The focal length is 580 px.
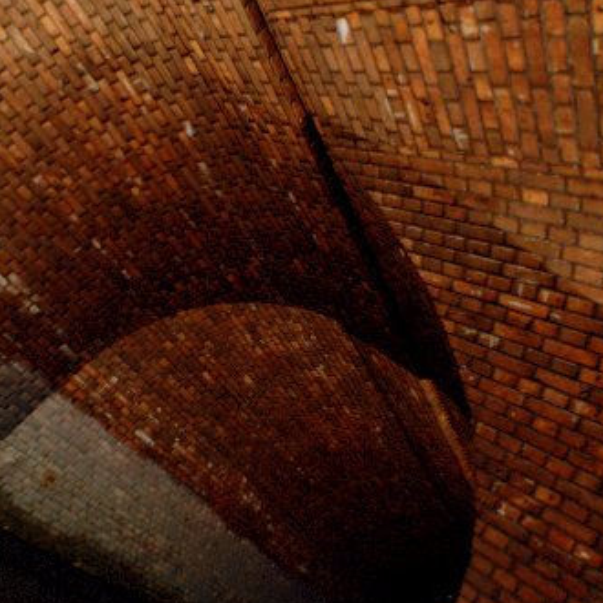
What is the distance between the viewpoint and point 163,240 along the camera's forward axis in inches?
231

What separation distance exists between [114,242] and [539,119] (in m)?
4.13

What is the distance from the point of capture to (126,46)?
176 inches

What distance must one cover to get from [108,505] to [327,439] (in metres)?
3.30

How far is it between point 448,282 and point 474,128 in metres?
1.01

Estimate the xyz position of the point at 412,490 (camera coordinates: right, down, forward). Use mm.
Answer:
(1787, 3175, 9618)

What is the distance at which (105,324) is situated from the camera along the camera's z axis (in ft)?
20.4

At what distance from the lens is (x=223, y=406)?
7633 mm

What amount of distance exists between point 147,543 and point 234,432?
6.46 ft

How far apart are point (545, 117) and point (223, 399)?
5.57 metres

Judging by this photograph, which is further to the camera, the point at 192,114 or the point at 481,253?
the point at 192,114

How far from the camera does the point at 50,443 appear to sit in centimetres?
622

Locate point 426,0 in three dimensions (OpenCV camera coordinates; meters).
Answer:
(0.53, -1.30, 2.81)

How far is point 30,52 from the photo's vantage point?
4.56 metres

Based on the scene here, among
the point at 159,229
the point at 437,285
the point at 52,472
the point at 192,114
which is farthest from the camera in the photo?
the point at 52,472

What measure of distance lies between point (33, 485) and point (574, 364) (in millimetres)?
5642

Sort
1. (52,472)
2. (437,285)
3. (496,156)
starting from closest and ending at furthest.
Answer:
(496,156) < (437,285) < (52,472)

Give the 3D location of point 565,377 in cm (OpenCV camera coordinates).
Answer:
(146, 45, 341)

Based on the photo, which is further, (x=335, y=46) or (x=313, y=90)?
(x=313, y=90)

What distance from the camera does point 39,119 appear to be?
490 centimetres

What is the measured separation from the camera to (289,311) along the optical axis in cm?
656

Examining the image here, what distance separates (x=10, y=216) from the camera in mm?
5234

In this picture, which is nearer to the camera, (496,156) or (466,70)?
(466,70)
